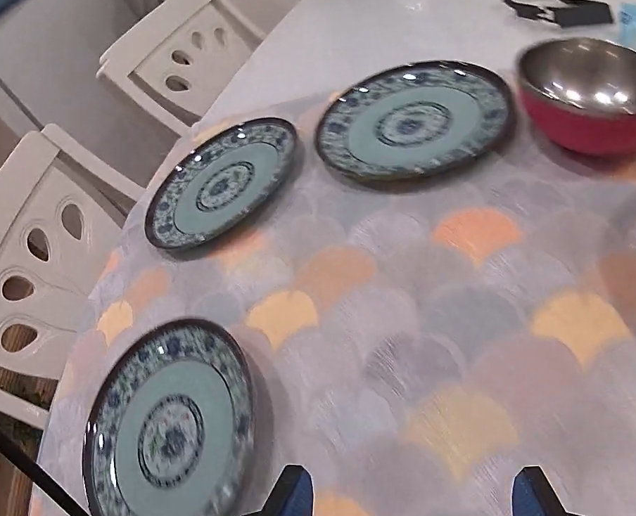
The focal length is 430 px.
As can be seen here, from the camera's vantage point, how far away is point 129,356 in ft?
1.060

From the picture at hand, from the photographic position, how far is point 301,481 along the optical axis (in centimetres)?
10.2

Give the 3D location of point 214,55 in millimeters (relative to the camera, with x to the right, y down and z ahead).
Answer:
(-214, -403, 770)

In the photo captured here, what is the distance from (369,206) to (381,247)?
0.044 metres

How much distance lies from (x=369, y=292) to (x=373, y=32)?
46.7 centimetres

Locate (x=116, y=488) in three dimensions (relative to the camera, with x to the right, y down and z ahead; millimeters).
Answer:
(-161, 157, 268)

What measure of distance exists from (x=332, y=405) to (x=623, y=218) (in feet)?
0.739

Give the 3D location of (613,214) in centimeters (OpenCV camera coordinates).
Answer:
(19.1, -4.0, 24.0)

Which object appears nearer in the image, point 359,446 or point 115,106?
point 359,446

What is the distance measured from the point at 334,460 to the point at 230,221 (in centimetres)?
22.2

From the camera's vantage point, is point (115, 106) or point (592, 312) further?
point (115, 106)

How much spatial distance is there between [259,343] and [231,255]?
0.312 feet

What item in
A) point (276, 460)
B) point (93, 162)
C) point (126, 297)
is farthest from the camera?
point (93, 162)

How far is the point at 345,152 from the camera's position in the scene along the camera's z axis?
373mm

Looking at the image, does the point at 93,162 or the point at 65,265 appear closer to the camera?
the point at 65,265

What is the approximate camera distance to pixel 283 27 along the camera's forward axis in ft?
2.464

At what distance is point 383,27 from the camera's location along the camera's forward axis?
1.904ft

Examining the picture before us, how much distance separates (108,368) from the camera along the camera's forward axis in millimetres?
352

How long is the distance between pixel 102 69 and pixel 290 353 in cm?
58.5

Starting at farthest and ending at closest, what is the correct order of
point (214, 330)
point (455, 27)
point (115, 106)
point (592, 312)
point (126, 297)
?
point (115, 106)
point (455, 27)
point (126, 297)
point (214, 330)
point (592, 312)

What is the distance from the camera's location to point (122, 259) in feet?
1.423

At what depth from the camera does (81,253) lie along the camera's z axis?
21.57 inches

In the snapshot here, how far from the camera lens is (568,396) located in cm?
18.7
